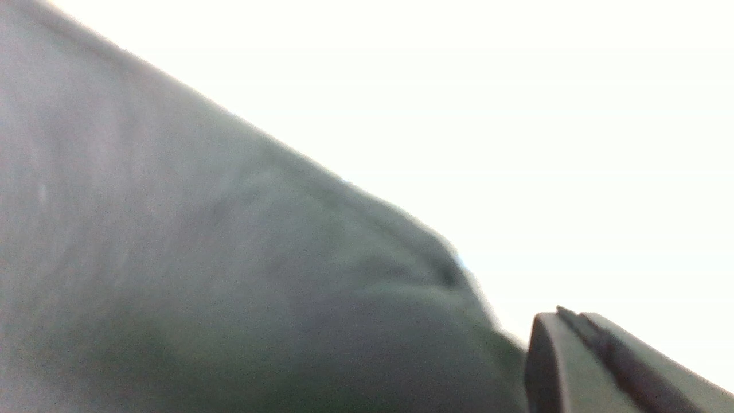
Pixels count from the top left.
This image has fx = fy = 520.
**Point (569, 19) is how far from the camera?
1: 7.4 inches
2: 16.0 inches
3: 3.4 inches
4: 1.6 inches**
1: 7.4 inches

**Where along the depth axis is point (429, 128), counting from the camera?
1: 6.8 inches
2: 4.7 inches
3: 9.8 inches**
1: 6.8 inches

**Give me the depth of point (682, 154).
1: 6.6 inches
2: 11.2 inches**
1: 6.6 inches

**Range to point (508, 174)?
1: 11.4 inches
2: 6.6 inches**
2: 6.6 inches

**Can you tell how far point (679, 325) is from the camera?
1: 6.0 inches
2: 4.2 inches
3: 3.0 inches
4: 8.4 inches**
1: 6.0 inches

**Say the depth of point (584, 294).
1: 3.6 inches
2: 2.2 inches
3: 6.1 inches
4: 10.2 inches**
3: 6.1 inches

